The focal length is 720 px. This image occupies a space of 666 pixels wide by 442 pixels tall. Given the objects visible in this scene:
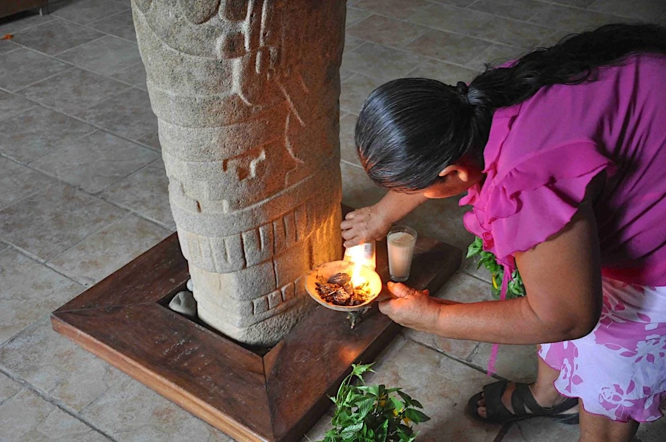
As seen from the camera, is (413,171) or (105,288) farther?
(105,288)

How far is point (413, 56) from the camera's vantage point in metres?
4.07

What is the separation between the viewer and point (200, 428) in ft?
6.56

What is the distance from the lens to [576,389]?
1.67 meters

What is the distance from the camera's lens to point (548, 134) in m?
1.26

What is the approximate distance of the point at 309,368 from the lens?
6.77 ft

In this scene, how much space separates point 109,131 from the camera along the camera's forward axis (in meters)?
3.43

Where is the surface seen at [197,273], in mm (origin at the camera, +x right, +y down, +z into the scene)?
(-402, 156, 2133)

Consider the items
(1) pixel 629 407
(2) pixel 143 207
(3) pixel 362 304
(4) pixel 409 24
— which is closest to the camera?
(1) pixel 629 407

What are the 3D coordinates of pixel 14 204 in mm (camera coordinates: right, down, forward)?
(-1294, -68, 2924)

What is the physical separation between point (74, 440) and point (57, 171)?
1.50 m

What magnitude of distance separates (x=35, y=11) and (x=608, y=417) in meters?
4.35

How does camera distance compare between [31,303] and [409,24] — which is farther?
[409,24]

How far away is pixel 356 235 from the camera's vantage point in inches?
84.4

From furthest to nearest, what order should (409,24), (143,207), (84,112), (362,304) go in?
(409,24)
(84,112)
(143,207)
(362,304)

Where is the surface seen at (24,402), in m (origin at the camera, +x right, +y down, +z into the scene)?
(-0.89, 0.53, 2.09)

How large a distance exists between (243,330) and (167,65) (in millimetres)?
855

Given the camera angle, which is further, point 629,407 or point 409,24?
point 409,24

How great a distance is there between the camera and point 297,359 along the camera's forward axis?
2.09 meters

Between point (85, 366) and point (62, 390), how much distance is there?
101mm

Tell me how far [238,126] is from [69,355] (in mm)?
1012

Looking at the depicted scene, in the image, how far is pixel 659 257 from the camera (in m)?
1.43

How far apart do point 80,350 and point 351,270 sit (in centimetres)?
89
